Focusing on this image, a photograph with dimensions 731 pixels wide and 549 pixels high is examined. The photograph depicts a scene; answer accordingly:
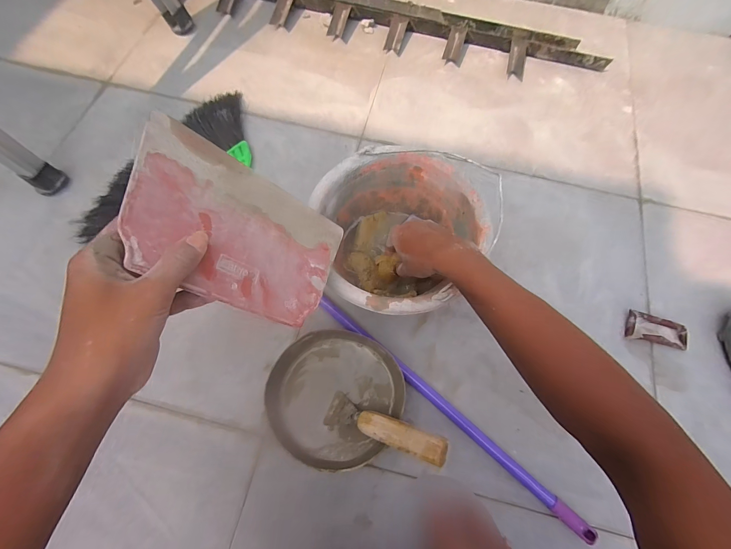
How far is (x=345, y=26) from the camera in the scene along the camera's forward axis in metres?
0.78

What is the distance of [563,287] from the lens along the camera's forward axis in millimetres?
565

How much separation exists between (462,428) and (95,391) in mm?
445

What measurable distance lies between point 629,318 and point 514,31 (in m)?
0.73

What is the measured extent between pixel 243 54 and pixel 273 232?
27.49 inches

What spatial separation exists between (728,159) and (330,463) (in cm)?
101.3

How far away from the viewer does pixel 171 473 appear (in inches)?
17.39

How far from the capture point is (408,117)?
70.0 centimetres

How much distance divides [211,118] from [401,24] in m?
0.52

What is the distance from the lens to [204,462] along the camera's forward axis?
44.9 centimetres

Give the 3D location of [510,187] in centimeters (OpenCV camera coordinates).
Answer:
(30.1, -18.1, 63.6)

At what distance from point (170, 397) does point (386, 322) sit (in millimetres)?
353

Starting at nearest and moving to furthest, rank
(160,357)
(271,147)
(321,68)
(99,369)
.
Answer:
(99,369)
(160,357)
(271,147)
(321,68)

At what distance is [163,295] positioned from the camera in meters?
0.21

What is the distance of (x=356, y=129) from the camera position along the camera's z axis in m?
0.68

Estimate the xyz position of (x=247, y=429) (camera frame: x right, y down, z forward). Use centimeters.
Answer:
(-18.0, 23.6, 47.1)

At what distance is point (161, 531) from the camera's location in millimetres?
423

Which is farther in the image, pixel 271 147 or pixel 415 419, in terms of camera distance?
pixel 271 147

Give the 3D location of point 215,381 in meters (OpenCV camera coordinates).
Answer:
(-0.237, 0.168, 0.484)

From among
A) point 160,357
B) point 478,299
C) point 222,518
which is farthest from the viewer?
point 160,357

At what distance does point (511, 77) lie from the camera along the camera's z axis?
29.21 inches

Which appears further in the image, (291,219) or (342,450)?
(342,450)

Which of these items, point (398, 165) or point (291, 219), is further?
point (398, 165)
